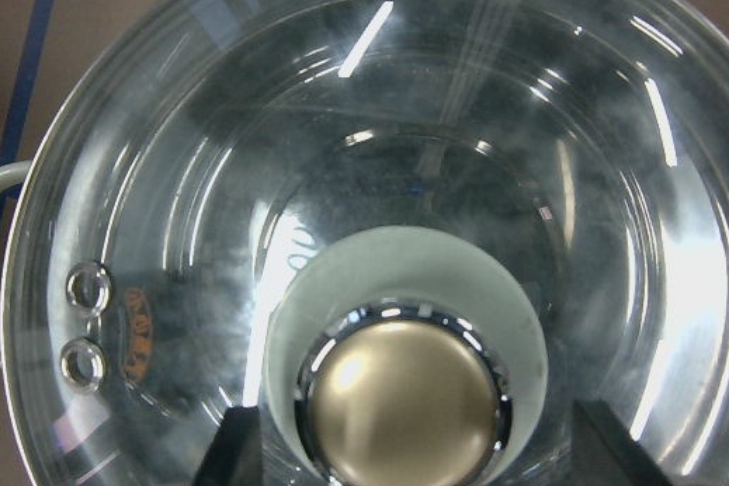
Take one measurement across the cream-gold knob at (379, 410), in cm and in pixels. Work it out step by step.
Physical size ≈ 3.9 cm
Opposite edges: (308, 410), (499, 410)
Size in pixels = 499 − 308 = 191 px
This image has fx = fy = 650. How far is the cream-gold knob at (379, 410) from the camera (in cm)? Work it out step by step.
Distance = focal length × physical size ÷ size in pixels = 650 × 3.9 ÷ 191 = 13.3 cm
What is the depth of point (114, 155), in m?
0.20
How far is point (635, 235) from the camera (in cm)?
24.0
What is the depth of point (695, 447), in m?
0.21
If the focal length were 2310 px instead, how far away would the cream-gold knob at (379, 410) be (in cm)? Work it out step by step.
Distance = focal length × physical size ÷ size in pixels = 2310 × 3.9 ÷ 191 = 47.2 cm
